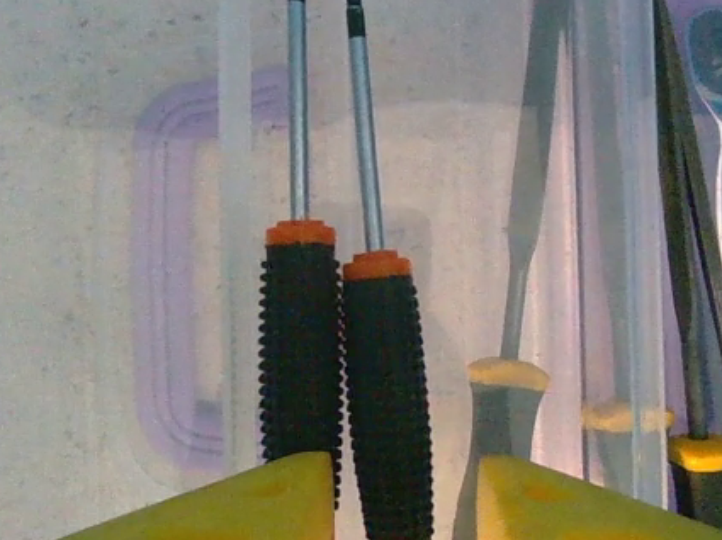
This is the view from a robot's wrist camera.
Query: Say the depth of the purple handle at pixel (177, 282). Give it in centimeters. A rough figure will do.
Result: 22 cm
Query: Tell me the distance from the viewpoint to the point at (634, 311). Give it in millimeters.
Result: 142 mm
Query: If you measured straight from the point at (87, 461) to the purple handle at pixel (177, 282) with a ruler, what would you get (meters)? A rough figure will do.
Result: 0.06 m
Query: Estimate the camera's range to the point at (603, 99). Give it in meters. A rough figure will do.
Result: 0.15 m
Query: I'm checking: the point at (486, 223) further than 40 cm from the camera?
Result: no
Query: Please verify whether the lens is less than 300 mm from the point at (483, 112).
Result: yes
